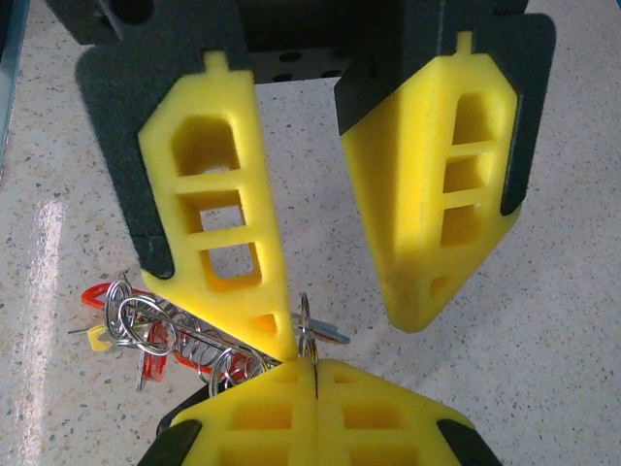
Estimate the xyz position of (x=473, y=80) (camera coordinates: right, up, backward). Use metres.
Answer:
(0.030, 0.029, -0.070)

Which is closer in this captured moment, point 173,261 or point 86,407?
point 173,261

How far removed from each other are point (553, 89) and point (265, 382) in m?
0.49

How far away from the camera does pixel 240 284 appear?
7.6 cm

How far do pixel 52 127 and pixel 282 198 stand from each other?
6.44 inches

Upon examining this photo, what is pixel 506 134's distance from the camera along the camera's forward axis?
76 mm

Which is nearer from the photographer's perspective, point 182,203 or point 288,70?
point 182,203

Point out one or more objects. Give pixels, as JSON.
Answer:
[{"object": "keyring", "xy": [306, 325]}]

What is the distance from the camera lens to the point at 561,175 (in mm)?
380

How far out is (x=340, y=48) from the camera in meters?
0.10

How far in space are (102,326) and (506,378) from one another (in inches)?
11.11

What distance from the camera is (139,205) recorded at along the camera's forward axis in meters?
0.06

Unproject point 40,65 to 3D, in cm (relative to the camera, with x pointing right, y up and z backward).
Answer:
(-19.4, 12.2, -26.8)

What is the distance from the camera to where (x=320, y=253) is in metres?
0.28

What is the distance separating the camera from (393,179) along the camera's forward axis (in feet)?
0.29

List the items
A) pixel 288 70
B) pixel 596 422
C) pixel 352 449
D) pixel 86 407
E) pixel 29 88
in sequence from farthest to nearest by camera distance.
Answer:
pixel 596 422, pixel 29 88, pixel 86 407, pixel 288 70, pixel 352 449

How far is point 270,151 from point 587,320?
305 millimetres

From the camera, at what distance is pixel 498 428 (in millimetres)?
268
